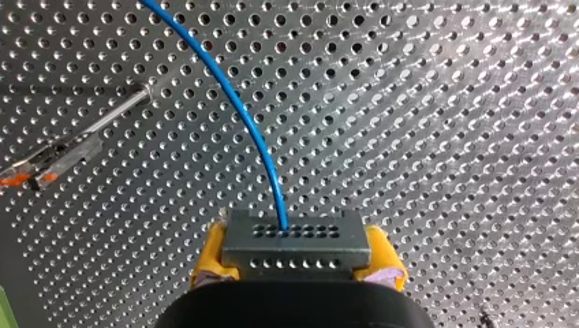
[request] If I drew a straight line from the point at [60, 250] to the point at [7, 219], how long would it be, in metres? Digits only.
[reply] 0.063
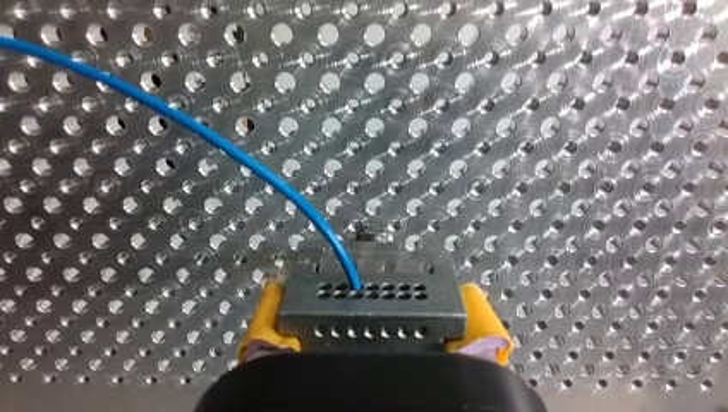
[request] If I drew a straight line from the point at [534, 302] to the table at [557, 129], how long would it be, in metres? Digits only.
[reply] 0.093
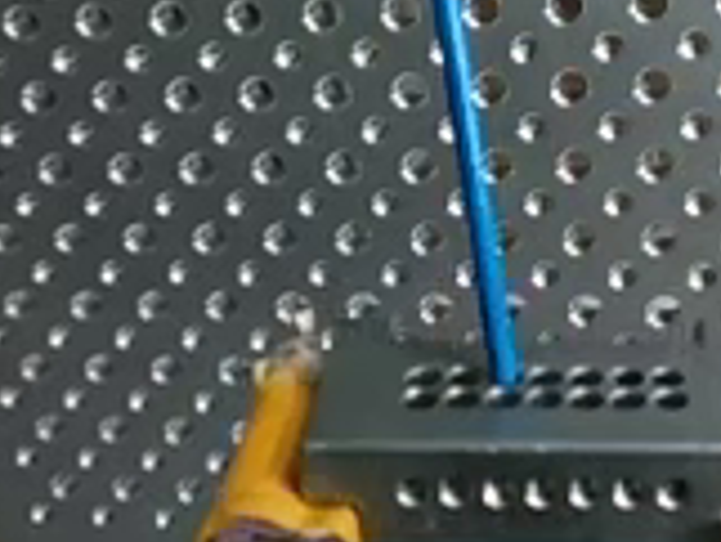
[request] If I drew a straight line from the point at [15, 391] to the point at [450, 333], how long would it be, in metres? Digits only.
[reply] 0.135
